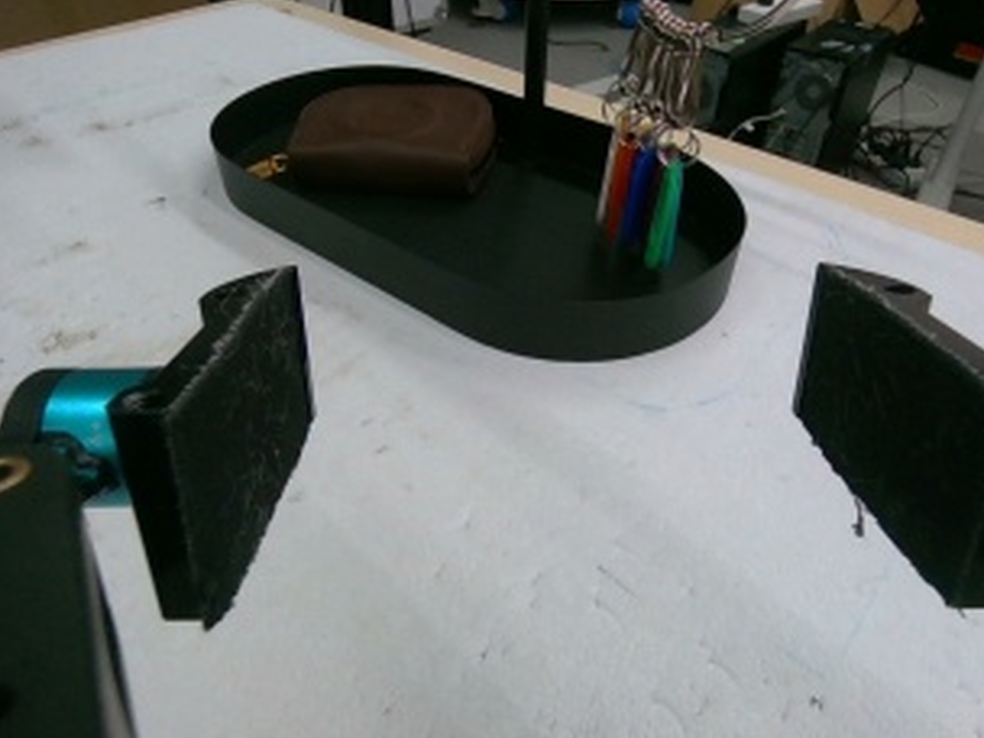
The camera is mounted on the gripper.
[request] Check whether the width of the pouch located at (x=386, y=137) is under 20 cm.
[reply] Yes
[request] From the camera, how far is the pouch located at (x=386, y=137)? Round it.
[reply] 37 cm
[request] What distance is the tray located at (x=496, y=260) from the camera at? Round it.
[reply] 33 cm
